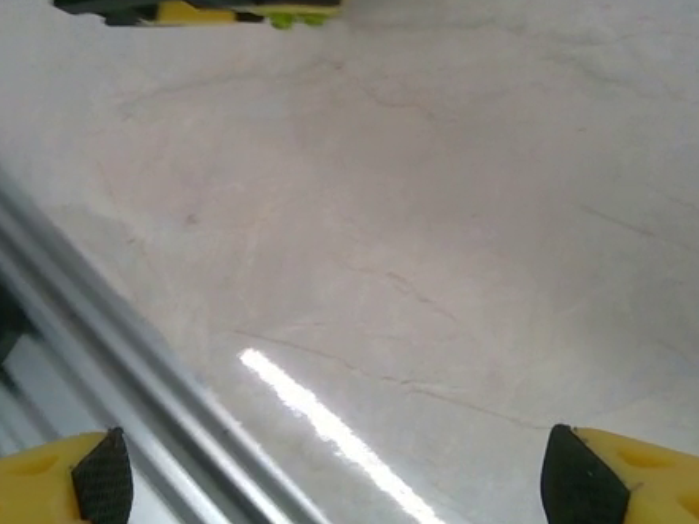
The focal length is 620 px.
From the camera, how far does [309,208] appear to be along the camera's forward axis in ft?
0.887

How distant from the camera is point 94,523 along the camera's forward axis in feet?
0.268

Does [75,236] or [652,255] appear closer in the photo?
[652,255]

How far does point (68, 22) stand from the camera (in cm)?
34.1

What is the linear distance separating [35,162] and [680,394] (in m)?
0.327

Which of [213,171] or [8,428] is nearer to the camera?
[213,171]

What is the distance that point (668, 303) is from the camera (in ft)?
0.707

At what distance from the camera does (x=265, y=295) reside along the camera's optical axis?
0.897ft

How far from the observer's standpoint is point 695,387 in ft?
0.689

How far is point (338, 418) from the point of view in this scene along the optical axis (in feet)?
0.835

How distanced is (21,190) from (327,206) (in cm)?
18.8

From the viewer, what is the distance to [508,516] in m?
0.227

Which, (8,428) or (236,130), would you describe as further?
(8,428)

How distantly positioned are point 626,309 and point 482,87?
0.100 metres

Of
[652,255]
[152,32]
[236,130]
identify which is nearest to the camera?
[652,255]

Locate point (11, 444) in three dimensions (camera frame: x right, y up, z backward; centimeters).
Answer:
(-17.5, -9.4, -31.9)

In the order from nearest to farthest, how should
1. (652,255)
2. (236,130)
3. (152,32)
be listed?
1. (652,255)
2. (236,130)
3. (152,32)

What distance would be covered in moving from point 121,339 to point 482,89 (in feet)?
0.665

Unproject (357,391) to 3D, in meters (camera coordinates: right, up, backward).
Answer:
(0.003, -0.052, -0.252)

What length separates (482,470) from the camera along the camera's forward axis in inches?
9.12

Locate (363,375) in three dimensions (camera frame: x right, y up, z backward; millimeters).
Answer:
(5, -45, -252)

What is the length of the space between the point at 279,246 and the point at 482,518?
0.439ft

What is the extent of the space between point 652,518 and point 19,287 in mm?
337
